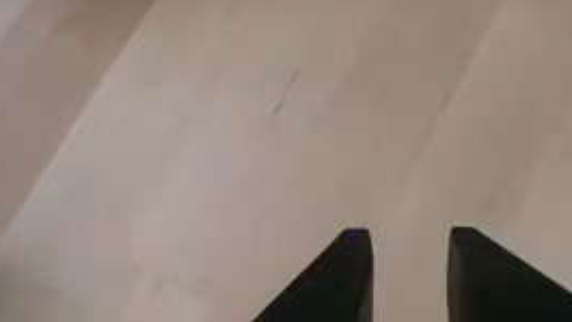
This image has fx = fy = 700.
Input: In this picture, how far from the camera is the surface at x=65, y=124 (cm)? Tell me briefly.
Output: 31.2 cm or so.
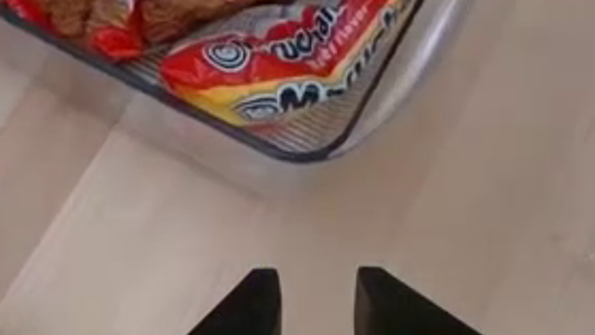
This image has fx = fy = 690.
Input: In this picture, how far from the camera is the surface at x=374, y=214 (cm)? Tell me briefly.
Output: 31.8 cm or so.
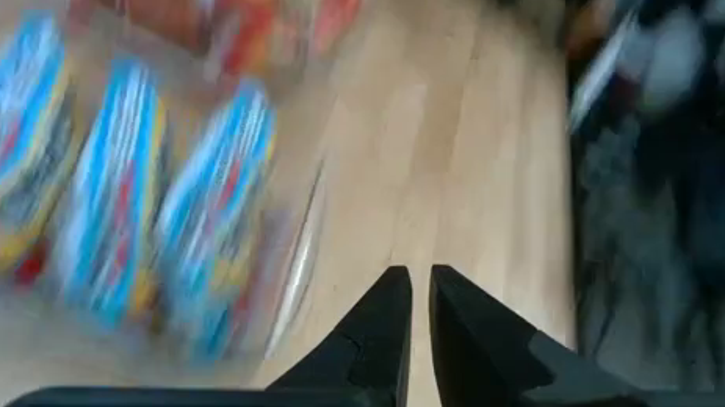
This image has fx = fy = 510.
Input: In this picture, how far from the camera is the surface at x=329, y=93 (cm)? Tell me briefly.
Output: 50.1 cm or so.
